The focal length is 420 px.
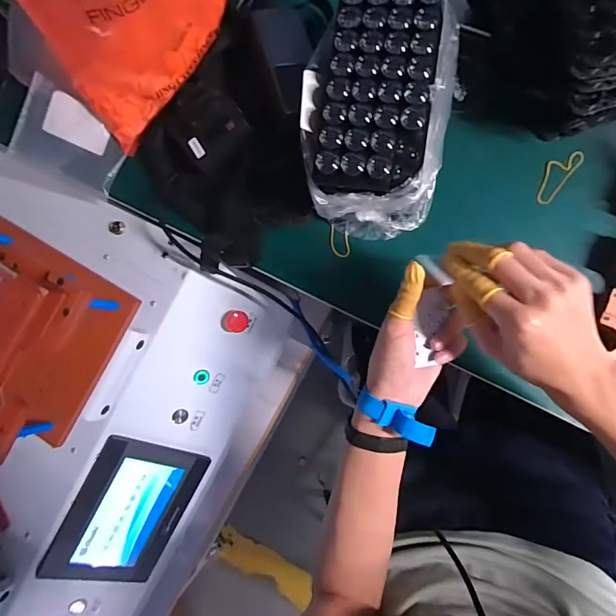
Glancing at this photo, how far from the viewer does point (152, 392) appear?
0.538 m

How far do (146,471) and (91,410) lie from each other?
0.117 metres

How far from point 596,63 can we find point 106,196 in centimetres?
52.6

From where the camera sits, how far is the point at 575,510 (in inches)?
19.87

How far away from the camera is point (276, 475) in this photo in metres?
1.081

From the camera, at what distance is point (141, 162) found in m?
0.520

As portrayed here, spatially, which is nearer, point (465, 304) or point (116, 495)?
point (465, 304)

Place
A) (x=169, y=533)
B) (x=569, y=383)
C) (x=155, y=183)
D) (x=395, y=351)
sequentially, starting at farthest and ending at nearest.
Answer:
(x=169, y=533) > (x=155, y=183) > (x=395, y=351) > (x=569, y=383)

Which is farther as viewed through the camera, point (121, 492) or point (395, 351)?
point (121, 492)

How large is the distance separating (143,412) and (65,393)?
0.106 m

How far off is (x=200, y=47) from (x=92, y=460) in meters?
0.508

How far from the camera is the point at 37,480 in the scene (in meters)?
0.524

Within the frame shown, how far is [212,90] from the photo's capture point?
0.458m

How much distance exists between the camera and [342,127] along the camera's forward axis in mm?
388

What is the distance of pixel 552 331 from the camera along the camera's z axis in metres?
0.302

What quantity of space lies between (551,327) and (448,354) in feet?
0.304

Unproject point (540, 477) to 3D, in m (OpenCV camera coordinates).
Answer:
(0.287, 0.208, 0.521)

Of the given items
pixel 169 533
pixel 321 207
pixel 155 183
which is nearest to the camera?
pixel 321 207

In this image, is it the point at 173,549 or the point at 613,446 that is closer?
the point at 613,446

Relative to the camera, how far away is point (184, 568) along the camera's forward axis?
0.692 metres

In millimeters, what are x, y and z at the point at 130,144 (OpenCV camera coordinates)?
(-218, -200, 519)

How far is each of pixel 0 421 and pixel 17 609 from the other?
0.305m

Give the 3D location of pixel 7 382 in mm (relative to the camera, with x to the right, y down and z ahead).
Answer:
(-274, 68, 385)
